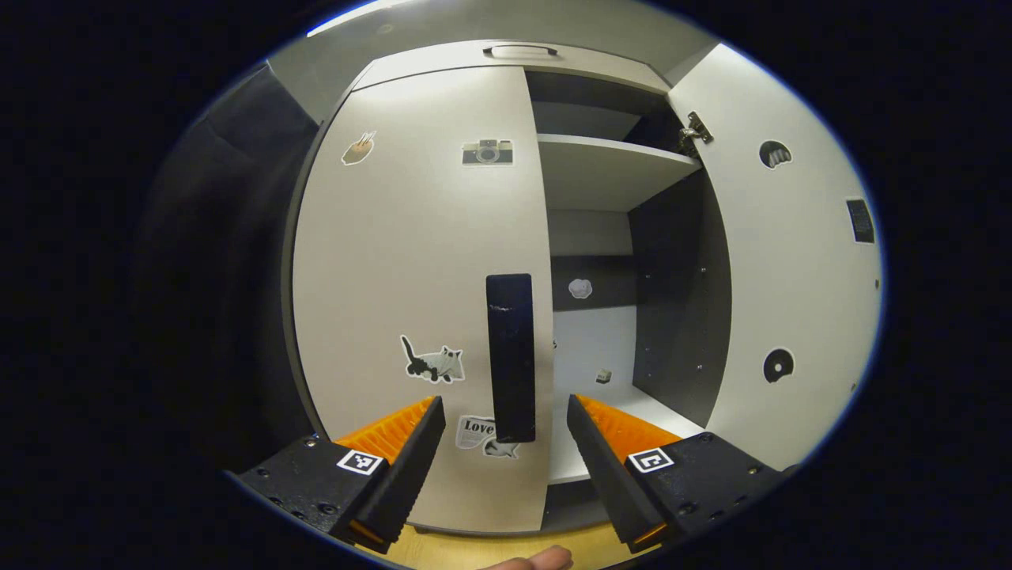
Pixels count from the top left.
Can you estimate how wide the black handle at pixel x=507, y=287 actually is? Around 2.9 cm.
